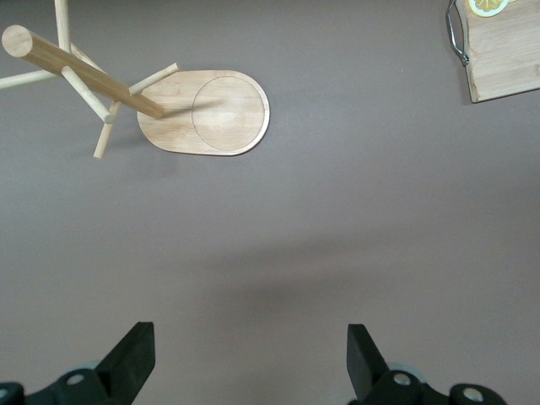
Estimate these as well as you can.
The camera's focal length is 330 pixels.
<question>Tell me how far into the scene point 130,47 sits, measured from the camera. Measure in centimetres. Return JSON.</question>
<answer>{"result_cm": 53.2}</answer>
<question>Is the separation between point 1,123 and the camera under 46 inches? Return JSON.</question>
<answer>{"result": true}</answer>
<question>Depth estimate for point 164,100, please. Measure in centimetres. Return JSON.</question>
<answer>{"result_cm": 53.0}</answer>
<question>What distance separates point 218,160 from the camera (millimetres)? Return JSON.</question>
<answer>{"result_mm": 545}</answer>
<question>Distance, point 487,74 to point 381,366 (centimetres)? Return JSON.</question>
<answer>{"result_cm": 55.0}</answer>
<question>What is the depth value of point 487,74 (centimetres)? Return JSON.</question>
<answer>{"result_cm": 50.1}</answer>
